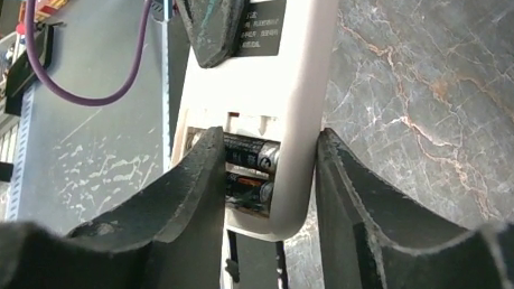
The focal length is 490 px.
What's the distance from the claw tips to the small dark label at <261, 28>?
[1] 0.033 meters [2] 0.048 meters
1
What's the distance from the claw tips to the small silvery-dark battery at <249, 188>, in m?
0.020 meters.
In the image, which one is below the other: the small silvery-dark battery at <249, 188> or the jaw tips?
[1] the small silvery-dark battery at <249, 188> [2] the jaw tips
1
